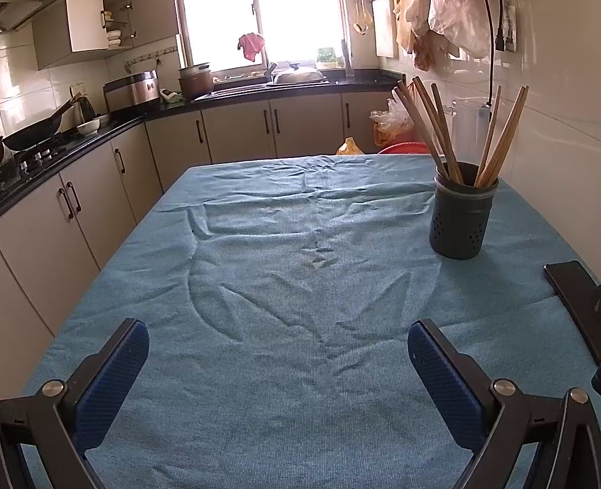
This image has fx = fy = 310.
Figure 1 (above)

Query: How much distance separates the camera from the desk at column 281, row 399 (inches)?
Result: ~8.9 inches
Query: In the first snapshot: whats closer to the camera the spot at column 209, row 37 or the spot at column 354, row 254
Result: the spot at column 354, row 254
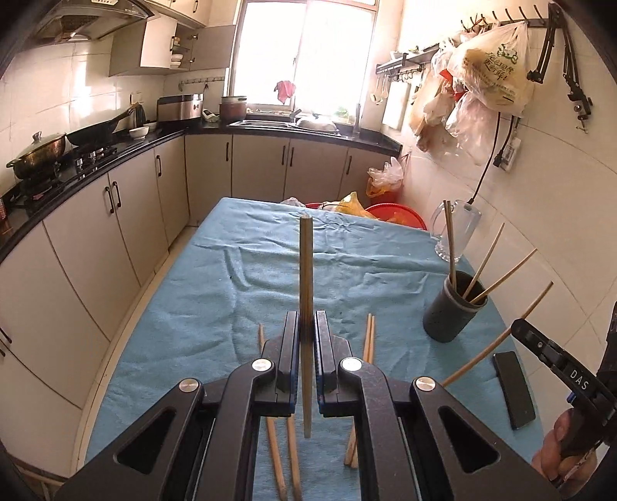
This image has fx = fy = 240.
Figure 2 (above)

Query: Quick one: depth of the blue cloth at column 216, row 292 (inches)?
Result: ~14.1 inches
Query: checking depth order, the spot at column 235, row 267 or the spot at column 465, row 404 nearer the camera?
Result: the spot at column 465, row 404
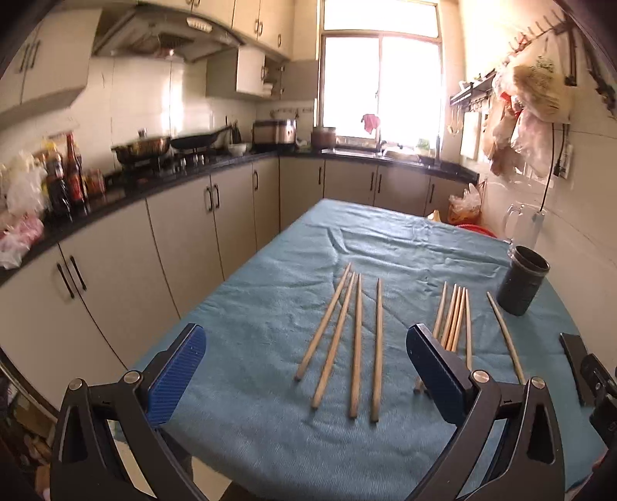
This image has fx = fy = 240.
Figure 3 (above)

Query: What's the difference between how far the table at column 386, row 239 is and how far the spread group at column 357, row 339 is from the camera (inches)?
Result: ~9.6 inches
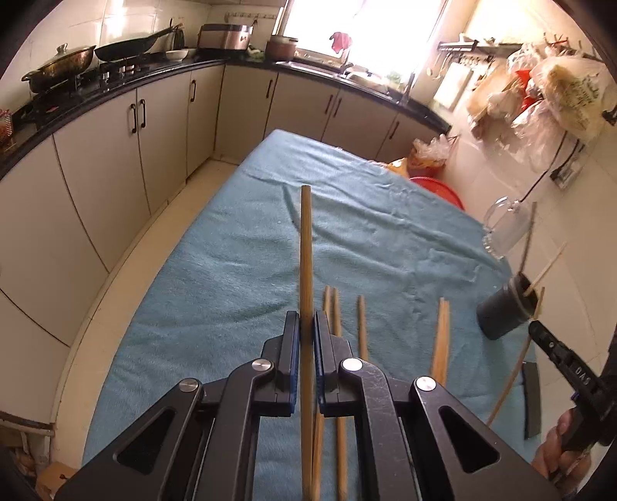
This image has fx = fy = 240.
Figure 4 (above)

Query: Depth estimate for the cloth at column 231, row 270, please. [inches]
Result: ~9.7 inches
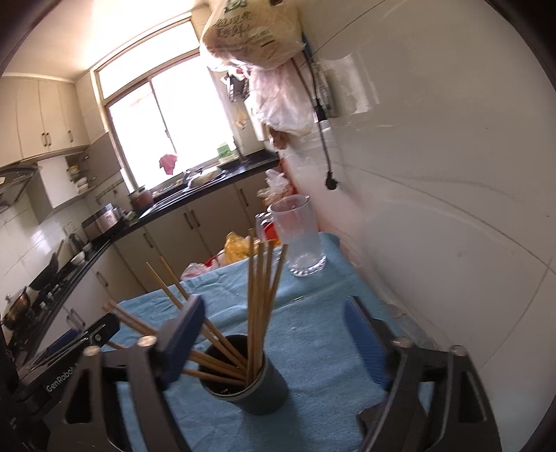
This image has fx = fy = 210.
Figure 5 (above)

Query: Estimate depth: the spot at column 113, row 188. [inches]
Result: ~64.3 inches
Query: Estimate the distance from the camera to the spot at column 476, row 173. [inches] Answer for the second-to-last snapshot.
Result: ~33.3 inches
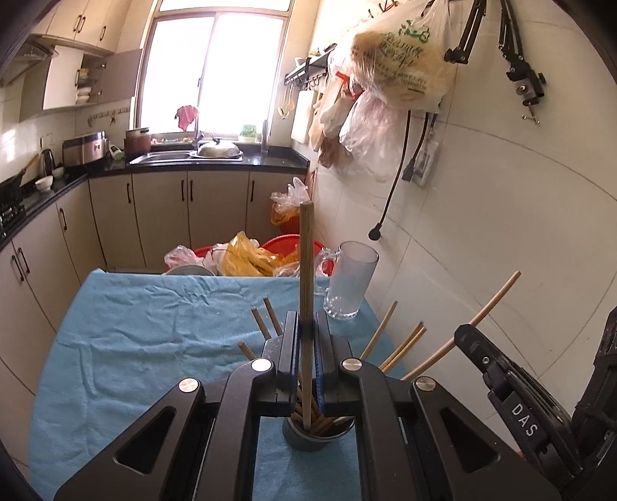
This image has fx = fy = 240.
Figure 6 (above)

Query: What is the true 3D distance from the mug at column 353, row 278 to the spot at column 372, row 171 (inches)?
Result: ~12.2 inches
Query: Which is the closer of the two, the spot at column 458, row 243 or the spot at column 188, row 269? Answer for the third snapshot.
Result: the spot at column 458, row 243
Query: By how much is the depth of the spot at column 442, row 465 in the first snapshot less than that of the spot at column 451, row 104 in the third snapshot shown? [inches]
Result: 48.5 inches
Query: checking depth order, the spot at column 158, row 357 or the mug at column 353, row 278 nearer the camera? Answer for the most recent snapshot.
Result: the spot at column 158, row 357
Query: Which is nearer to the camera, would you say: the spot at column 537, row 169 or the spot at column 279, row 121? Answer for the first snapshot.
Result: the spot at column 537, row 169
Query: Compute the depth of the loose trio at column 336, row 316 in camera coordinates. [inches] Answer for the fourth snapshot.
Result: ~9.7 inches
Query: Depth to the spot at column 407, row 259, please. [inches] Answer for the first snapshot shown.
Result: ~14.4 inches
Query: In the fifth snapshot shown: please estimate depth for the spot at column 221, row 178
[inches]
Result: ~55.5 inches
